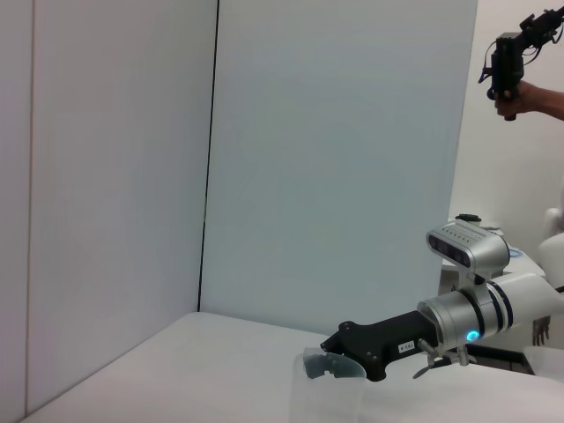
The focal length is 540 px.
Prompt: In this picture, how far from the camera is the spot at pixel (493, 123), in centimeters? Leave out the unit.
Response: 256

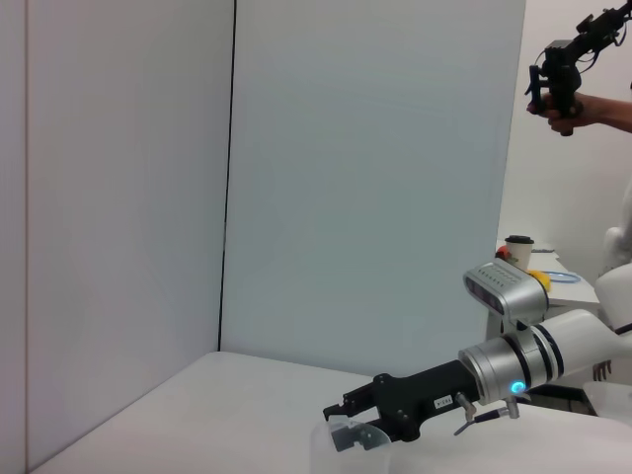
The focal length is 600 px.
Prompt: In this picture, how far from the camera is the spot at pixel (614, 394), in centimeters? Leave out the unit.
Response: 242

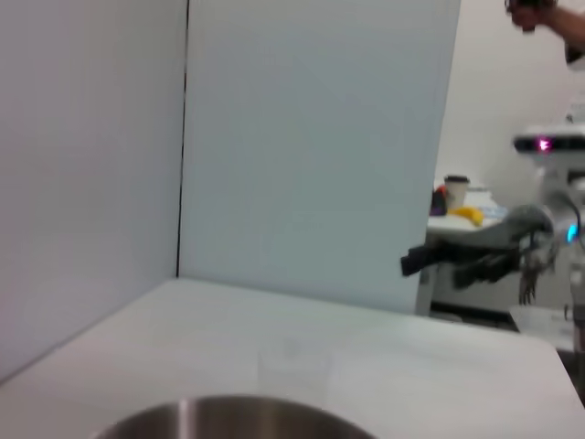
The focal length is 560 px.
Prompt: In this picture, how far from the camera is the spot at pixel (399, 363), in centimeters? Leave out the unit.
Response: 70

